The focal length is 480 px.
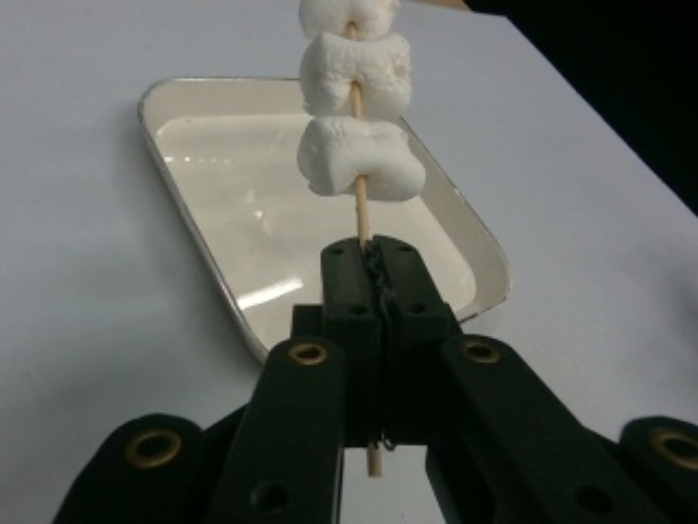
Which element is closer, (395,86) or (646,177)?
(395,86)

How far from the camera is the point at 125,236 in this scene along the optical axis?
0.569ft

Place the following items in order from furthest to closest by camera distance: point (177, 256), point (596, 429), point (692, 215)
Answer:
1. point (692, 215)
2. point (596, 429)
3. point (177, 256)

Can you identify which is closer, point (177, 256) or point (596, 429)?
point (177, 256)

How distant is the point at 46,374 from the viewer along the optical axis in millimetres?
136

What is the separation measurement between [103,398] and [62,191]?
3.25 inches

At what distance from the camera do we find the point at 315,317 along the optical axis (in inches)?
3.59

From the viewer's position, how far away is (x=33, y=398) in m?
0.131

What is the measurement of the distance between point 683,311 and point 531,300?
0.515 ft

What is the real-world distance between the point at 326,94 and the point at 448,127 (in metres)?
0.238

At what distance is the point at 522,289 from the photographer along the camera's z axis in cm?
27.2

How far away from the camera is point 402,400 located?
82 mm

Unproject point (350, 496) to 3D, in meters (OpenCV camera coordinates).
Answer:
(0.000, 0.079, 0.159)

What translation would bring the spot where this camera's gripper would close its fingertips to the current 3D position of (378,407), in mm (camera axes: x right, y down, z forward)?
(2, 18, -31)

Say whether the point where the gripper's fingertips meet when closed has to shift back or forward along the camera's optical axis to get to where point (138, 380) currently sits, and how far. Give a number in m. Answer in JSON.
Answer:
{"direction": "forward", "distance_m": 0.033}

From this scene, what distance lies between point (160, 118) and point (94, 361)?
0.373 feet

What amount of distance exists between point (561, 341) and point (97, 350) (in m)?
0.227

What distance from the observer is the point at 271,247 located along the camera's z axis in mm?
202

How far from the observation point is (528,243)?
0.994ft

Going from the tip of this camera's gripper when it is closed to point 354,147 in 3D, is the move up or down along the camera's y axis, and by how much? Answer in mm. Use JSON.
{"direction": "up", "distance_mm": 32}

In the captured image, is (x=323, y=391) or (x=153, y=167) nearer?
(x=323, y=391)

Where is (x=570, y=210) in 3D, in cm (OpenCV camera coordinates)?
(16.1, -3.8, 35.6)

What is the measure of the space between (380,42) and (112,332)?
0.399ft

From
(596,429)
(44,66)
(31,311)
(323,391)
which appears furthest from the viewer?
(596,429)

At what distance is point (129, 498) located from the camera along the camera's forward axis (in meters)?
0.048

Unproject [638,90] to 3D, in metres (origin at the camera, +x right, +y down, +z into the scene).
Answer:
(0.450, -0.268, 0.763)

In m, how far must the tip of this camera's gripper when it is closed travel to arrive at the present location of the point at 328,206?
0.125
